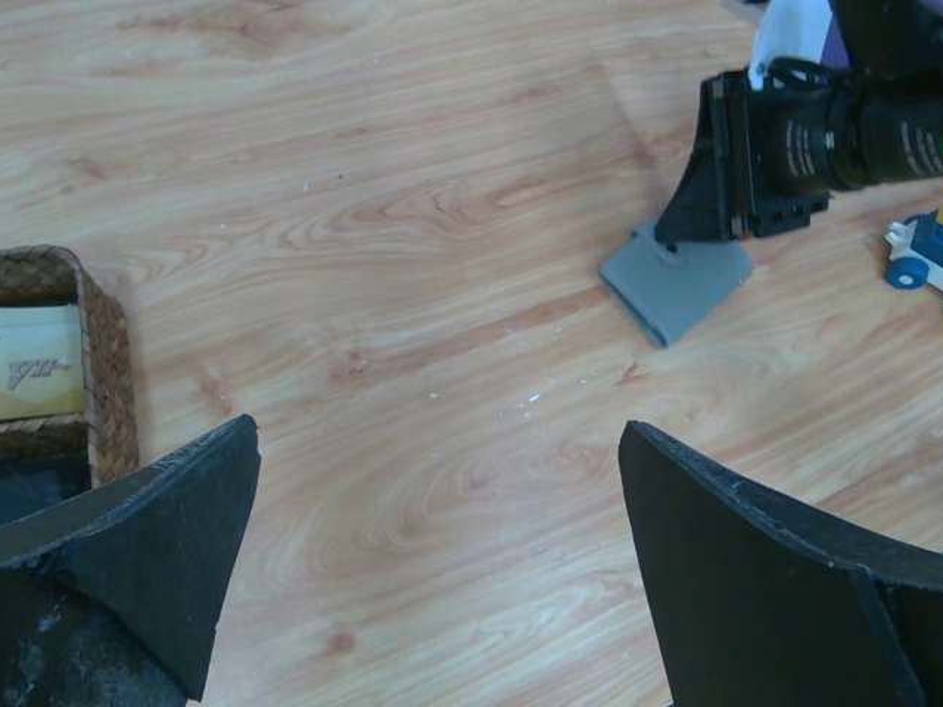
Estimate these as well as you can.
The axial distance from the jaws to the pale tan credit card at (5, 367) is 0.140 metres.
